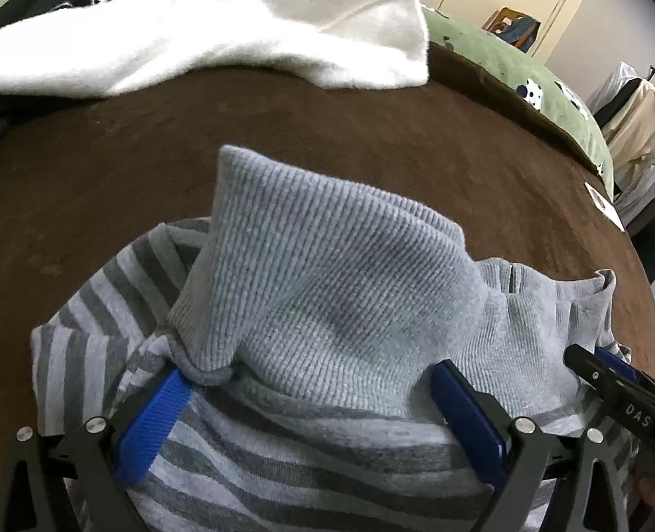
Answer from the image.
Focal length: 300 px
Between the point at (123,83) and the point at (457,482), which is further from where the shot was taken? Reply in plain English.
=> Between the point at (457,482) and the point at (123,83), the greater distance from the camera belongs to the point at (123,83).
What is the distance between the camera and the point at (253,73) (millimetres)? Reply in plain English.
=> Measured from the camera, the point at (253,73) is 259 millimetres away.
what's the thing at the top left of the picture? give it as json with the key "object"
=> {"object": "white piece of fabric"}
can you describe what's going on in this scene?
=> a crumpled grey knit garment with stripes and a ribbed section lies on a dark brown surface, with black gripper jaws with blue pads reaching in from the bottom. a white piece of fabric sits at the top left, and a green printed fabric item is at the top right. more fabric or clothing is visible in the background on the right.
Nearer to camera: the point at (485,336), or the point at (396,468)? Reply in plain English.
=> When the point at (485,336) and the point at (396,468) are compared by distance to the camera, the closer is the point at (396,468).
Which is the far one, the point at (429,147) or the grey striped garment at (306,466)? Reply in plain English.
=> In this photo, of the point at (429,147) and the grey striped garment at (306,466), the more distant one is the point at (429,147).
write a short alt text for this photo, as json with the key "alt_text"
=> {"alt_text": "black gripper jaws with blue pads over a crumpled grey striped knit garment on a brown surface"}
